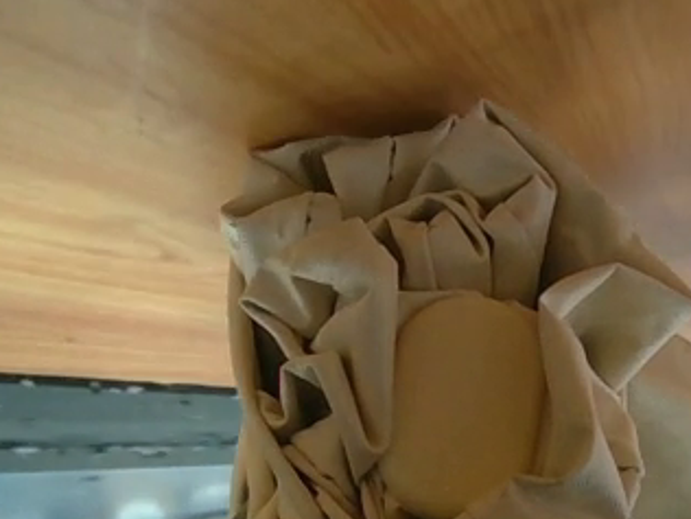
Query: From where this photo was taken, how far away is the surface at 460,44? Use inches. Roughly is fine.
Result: Somewhere near 4 inches.
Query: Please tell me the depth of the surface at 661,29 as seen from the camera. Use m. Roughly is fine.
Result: Looks like 0.10 meters.
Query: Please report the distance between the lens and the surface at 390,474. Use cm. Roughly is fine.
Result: About 9 centimeters from the camera.
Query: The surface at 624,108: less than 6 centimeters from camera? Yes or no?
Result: No
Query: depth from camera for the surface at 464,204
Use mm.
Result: The camera is 102 millimeters from the surface at 464,204.
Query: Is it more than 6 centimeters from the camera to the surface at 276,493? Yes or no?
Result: Yes
